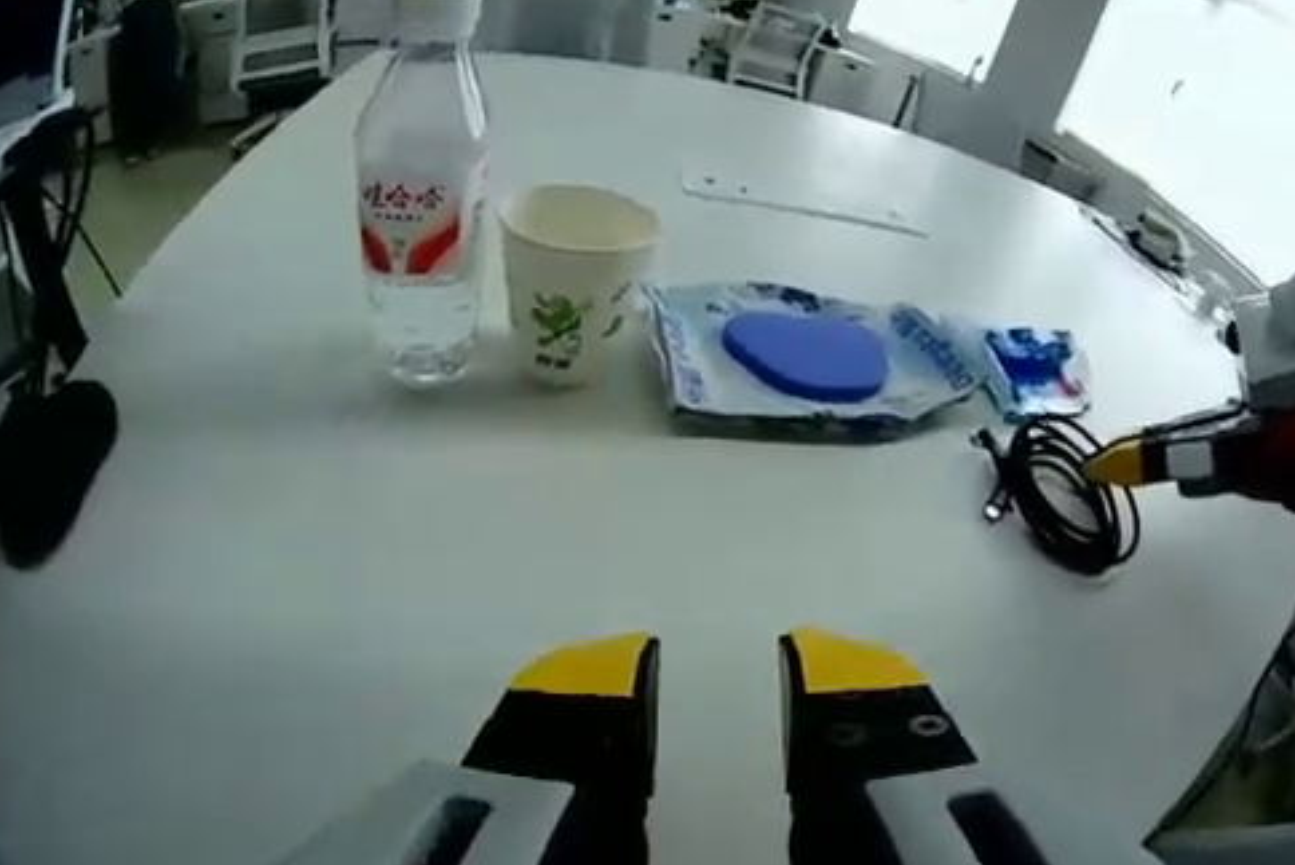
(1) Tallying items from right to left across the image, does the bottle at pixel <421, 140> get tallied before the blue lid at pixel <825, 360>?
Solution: no
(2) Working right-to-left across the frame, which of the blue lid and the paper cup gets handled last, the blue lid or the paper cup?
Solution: the paper cup
